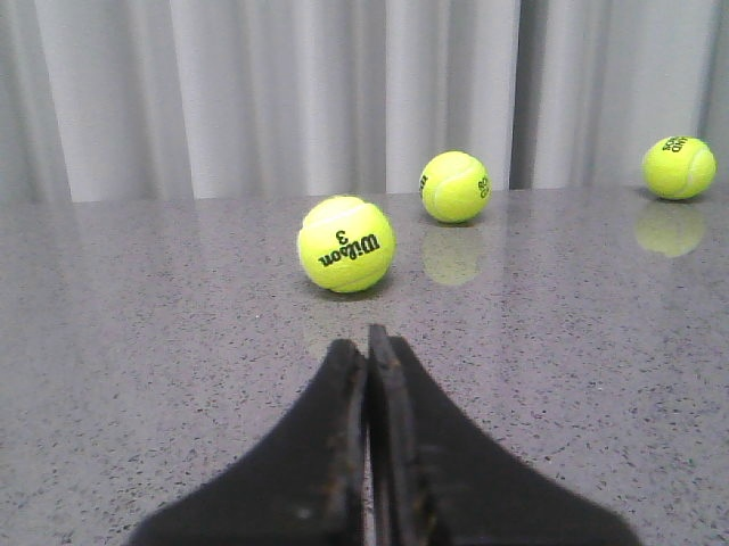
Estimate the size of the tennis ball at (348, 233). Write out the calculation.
Real span ≈ 6.5 cm
Edges: (331, 289), (360, 199)
Apparent span = √((360 − 331)² + (289 − 199)²) = 95 px
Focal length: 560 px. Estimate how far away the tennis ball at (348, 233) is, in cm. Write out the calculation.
Depth = focal length × real span ÷ apparent span = 560 × 6.5 ÷ 95 = 38.3 cm
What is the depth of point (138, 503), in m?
0.219
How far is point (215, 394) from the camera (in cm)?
28.7
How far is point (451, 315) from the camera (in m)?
0.361
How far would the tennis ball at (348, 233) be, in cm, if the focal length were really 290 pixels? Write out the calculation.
Depth = focal length × real span ÷ apparent span = 290 × 6.5 ÷ 95 = 19.8 cm
